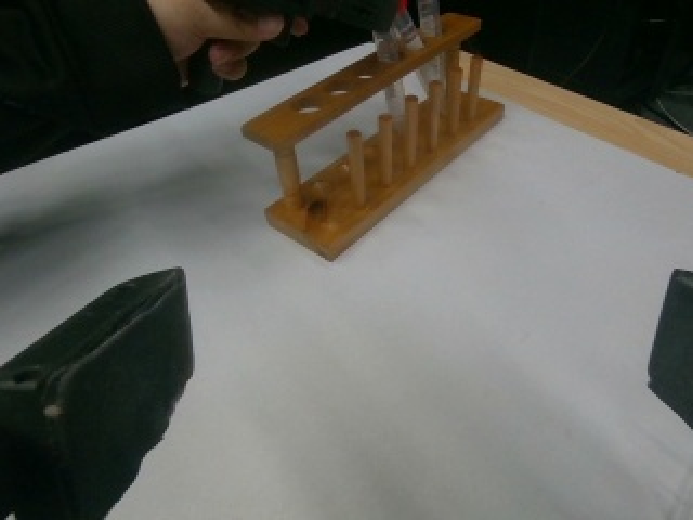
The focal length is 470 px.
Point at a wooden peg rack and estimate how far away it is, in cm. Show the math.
Location: (332, 206)
Edge pixels: (345, 67), (412, 191)
Span in the image = √((412 − 345)² + (191 − 67)²) = 141 px
Actual span ≈ 10.3 cm
Depth = focal length × actual span / span in the image = 470 × 10.3 / 141 = 34.3 cm
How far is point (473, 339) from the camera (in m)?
0.274
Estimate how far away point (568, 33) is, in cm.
138.3
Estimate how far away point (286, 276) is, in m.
0.320
